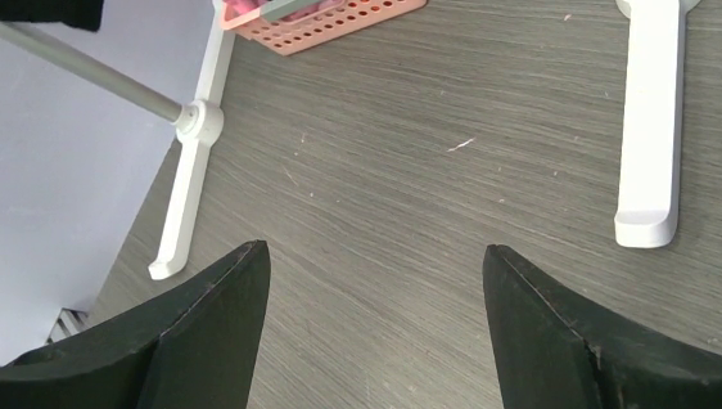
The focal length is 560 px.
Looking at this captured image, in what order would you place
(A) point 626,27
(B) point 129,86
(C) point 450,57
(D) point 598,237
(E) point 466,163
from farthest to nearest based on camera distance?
(B) point 129,86, (C) point 450,57, (E) point 466,163, (A) point 626,27, (D) point 598,237

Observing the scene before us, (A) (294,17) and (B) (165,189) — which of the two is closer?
(A) (294,17)

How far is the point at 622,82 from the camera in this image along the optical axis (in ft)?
1.193

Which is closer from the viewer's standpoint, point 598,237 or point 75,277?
point 598,237

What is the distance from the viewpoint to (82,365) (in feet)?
0.226

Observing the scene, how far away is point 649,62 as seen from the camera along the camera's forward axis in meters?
0.333

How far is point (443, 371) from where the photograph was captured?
387mm

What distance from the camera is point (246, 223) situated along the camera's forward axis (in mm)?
582

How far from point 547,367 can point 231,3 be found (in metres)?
0.549

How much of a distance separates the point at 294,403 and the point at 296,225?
15.8 cm

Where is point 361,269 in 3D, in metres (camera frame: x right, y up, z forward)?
(0.001, -0.053, 0.463)

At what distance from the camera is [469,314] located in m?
0.387

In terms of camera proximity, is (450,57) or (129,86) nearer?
(450,57)

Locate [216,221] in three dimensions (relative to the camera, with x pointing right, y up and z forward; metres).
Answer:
(-0.157, -0.019, 0.615)

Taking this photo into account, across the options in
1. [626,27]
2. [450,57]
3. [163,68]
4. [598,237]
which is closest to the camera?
[598,237]

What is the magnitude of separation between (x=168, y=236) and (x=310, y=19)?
28.5 centimetres

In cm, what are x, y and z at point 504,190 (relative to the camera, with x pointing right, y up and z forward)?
(10.4, 1.0, 39.8)

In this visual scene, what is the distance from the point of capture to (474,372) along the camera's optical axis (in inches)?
14.66

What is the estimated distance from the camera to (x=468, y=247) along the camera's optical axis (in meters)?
0.403

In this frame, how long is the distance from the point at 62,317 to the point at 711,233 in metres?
0.778

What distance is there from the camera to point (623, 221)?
311 millimetres

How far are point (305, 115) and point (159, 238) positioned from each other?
0.823ft

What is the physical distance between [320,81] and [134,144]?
1.108 feet
